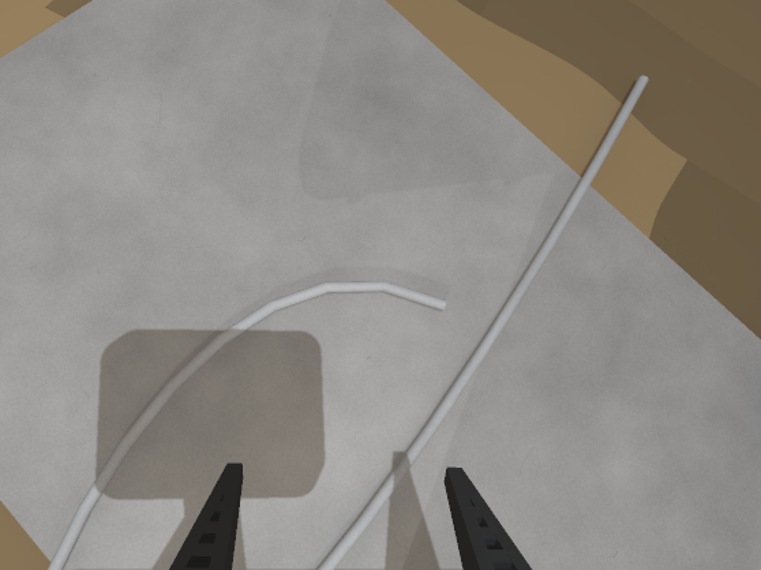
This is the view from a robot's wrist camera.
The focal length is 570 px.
**I need the approach-axis distance from the fingertips to point [728, 17]. Round it.**
About 22 centimeters

**My fingers vs point [728, 17]: how far apart, left to right? Round it.**
20 centimeters right

**which way in the cam pic up or down so the jaws face point [728, 17]**
Up

